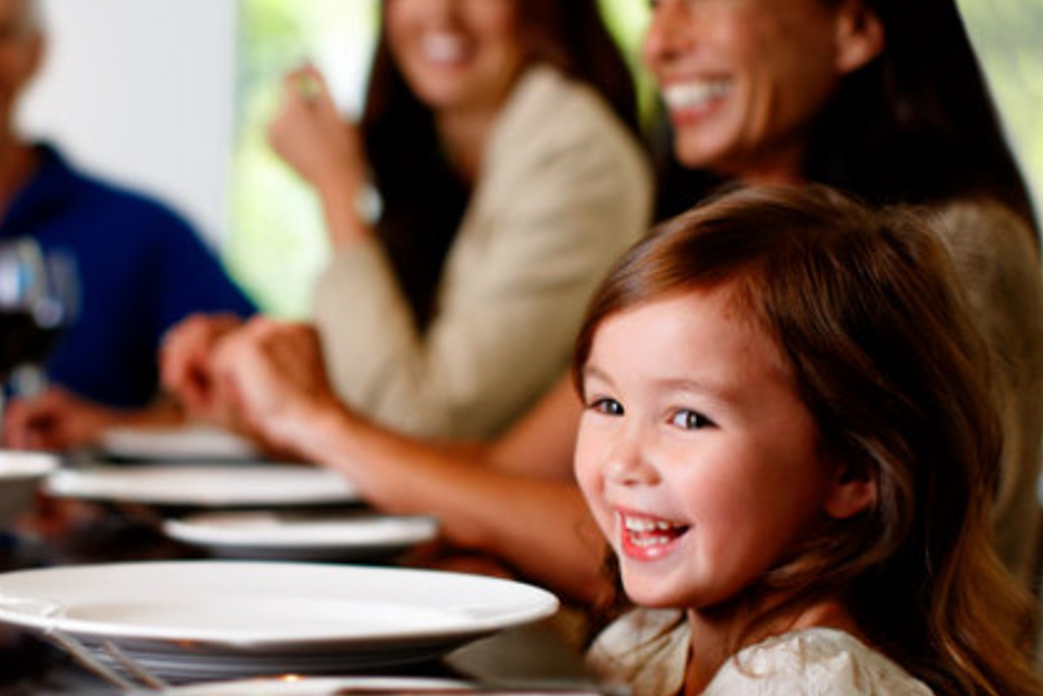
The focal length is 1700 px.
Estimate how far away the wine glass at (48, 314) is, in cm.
202.0
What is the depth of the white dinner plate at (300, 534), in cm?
121.6
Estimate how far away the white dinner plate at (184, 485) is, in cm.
159.2
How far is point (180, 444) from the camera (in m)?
2.15
